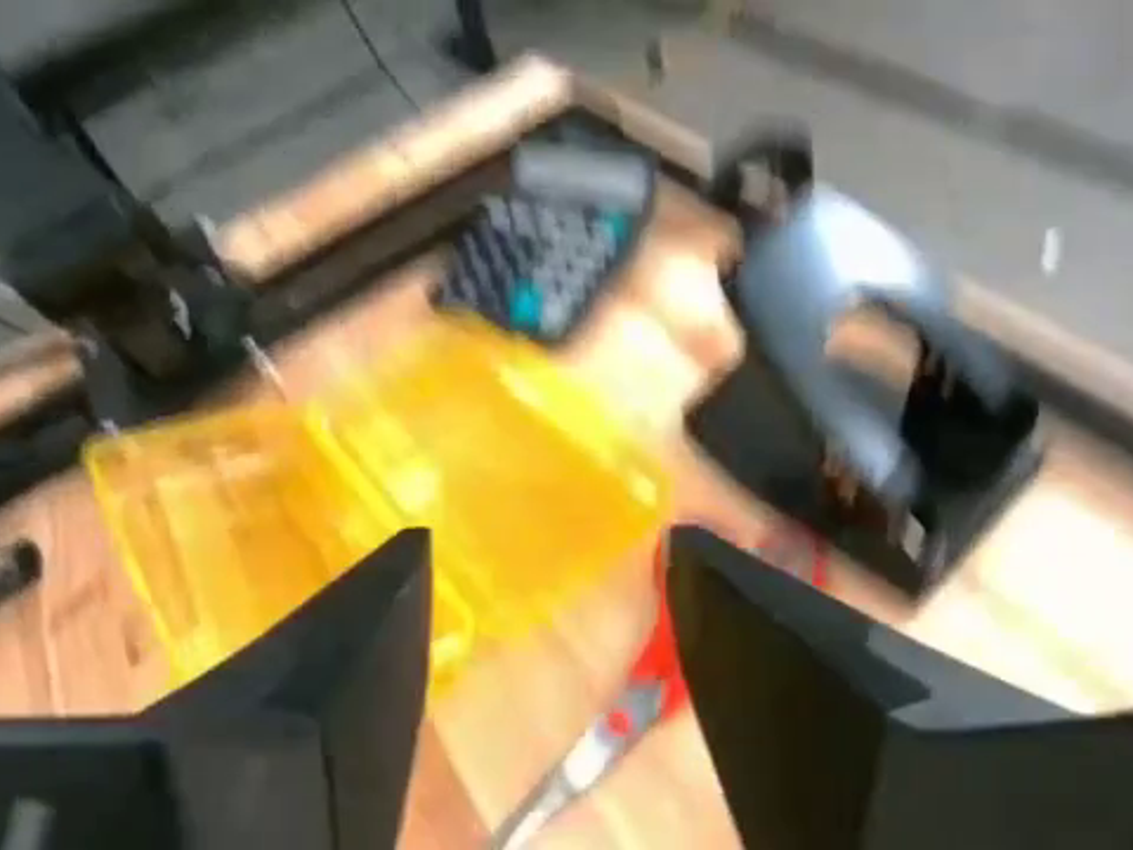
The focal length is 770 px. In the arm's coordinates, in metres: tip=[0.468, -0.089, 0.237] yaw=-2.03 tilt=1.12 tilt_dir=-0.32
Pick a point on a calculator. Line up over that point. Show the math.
Calculator: at (548, 237)
Going straight down, the gripper lands: below the picture
Gap right in the picture ≈ -0.024 m
Gap up in the picture ≈ 0.376 m
Picture right, in the arm's axes = (cos(yaw), sin(yaw)) = (cos(-2.03), sin(-2.03)) = (-0.443, -0.896)
Picture up, in the arm's axes = (-sin(yaw), cos(yaw)) = (0.896, -0.443)
Move = gap right × picture right + gap up × picture up = -0.024 × (-0.443, -0.896) + 0.376 × (0.896, -0.443) = (0.348, -0.145) m
Goal = tip + move = (0.468, -0.089) + (0.348, -0.145) = (0.816, -0.234) m
Length of the move = √(0.348² + (-0.145)²) = 0.377 m
Lined up before moving (within 0.02 m)? 0.377 ≥ 0.02, so no
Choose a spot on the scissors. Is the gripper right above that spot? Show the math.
Scissors: at (652, 697)
Going straight down, the gripper lands: below the picture
Gap right in the picture ≈ -0.005 m
Gap up in the picture ≈ 0.076 m
Picture right, in the arm's axes = (cos(yaw), sin(yaw)) = (cos(-2.03), sin(-2.03)) = (-0.443, -0.896)
Picture up, in the arm's axes = (-sin(yaw), cos(yaw)) = (0.896, -0.443)
Move = gap right × picture right + gap up × picture up = -0.005 × (-0.443, -0.896) + 0.076 × (0.896, -0.443) = (0.070, -0.029) m
Goal = tip + move = (0.468, -0.089) + (0.070, -0.029) = (0.538, -0.118) m
Length of the move = √(0.070² + (-0.029)²) = 0.076 m
Lined up (within 0.02 m)? 0.076 ≥ 0.02, so no
